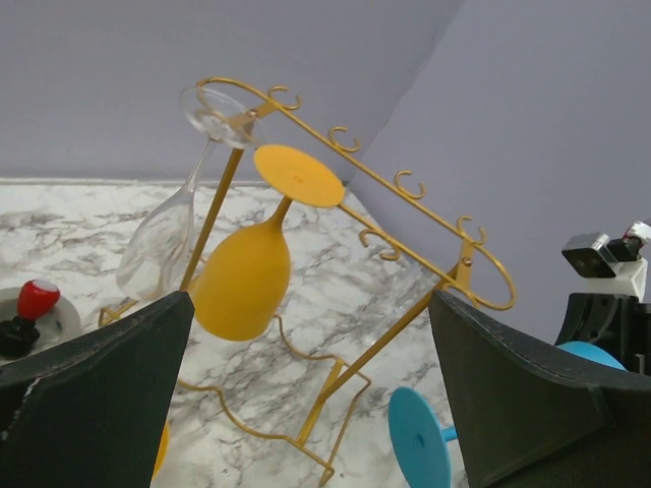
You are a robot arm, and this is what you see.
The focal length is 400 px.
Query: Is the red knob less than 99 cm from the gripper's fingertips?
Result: Yes.
